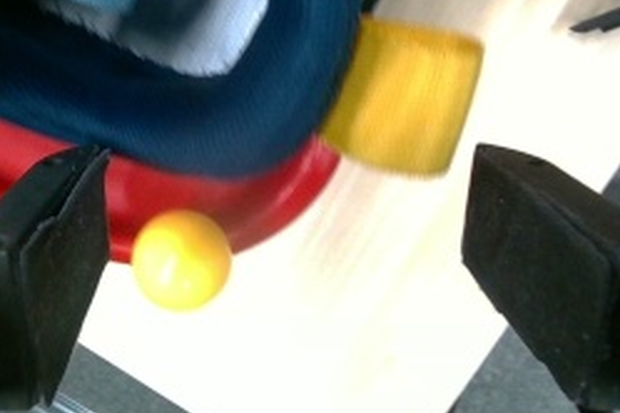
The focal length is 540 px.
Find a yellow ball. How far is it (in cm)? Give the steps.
Position in the image: (180, 252)
Endpoints: (181, 210), (181, 309)
Size in the image = 309 − 210 = 99 px
Real size ≈ 3.0 cm
Depth = focal length × real size ÷ size in the image = 540 × 3.0 ÷ 99 = 16.4 cm
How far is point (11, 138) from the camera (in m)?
0.175
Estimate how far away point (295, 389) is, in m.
0.531
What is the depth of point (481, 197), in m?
0.093
